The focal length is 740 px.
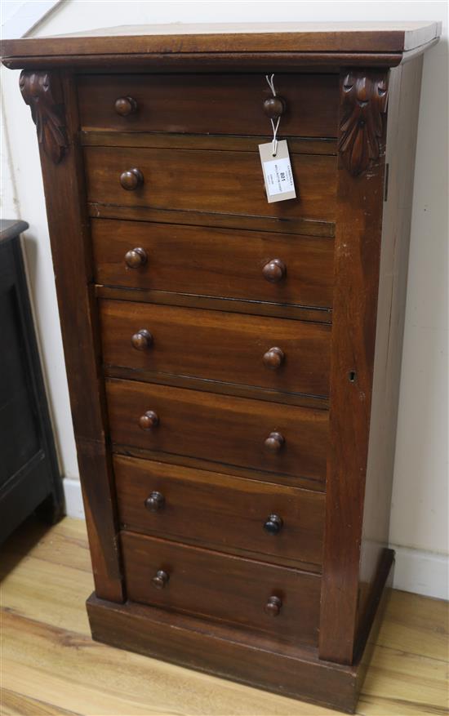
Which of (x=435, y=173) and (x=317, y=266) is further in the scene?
(x=435, y=173)

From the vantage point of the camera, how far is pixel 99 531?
166 cm

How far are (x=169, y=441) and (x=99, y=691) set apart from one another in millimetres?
609

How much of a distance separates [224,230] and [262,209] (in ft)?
0.27

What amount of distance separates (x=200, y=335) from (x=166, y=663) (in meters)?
0.82

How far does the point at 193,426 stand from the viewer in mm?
1478

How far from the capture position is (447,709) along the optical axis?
1.57 meters

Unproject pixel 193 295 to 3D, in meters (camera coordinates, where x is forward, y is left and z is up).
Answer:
(1.36, 0.06, 0.12)

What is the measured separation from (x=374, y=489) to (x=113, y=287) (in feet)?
2.20

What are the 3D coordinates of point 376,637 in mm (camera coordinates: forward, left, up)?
(1758, -362, -664)

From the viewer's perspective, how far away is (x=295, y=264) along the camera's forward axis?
4.16ft

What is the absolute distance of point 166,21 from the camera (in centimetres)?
163

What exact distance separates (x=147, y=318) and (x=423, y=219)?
0.63 m

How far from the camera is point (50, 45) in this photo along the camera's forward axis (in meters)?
1.22

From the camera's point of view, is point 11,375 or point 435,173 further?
point 11,375

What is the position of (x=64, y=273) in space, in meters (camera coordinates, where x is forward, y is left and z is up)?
(1.44, 0.31, 0.16)

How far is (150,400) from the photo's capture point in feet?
4.90

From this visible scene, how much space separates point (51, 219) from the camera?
1.40 m

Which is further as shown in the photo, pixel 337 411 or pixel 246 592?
pixel 246 592

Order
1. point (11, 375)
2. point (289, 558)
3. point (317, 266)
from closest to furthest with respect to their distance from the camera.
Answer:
point (317, 266) < point (289, 558) < point (11, 375)

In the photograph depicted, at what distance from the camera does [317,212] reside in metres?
1.22

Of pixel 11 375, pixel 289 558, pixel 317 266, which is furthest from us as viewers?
pixel 11 375

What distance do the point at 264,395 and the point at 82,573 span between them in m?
0.93
